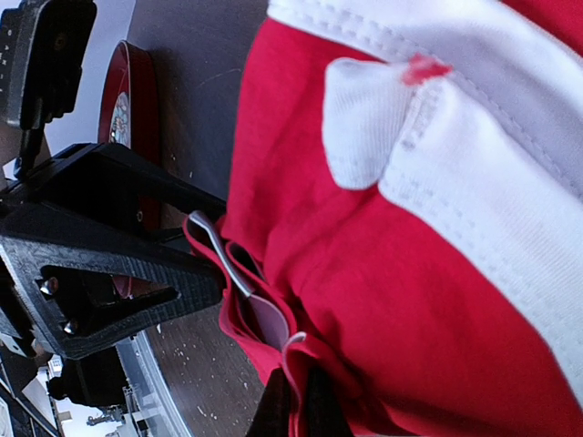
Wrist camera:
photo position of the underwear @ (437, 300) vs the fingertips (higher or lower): Higher.
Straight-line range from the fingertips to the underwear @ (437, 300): 54 mm.
